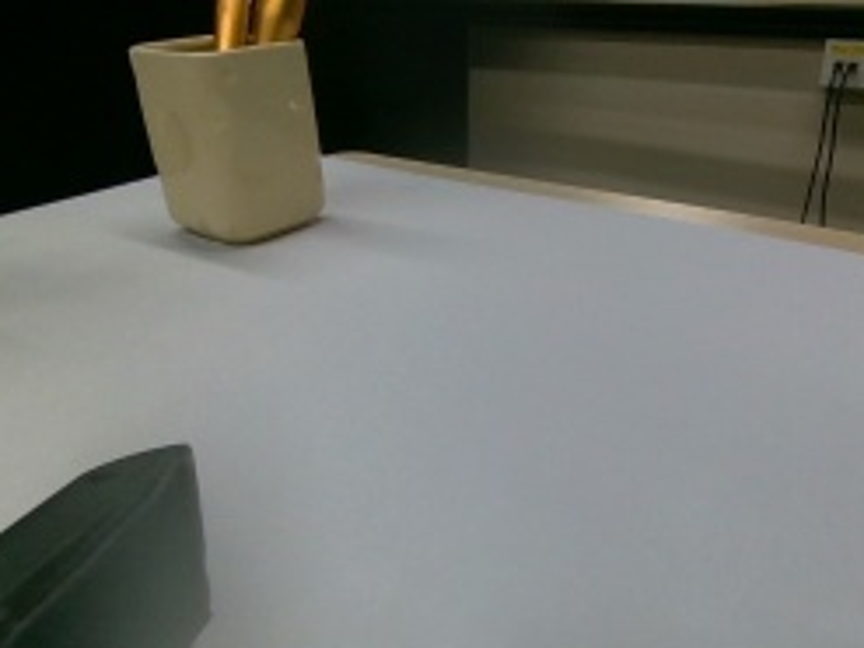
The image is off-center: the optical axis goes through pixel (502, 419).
**Tell me the coordinates of the cup in the camera's frame of reference, where the axes are x right, y down, z forward, in metres.**
(-0.150, -0.176, 0.417)

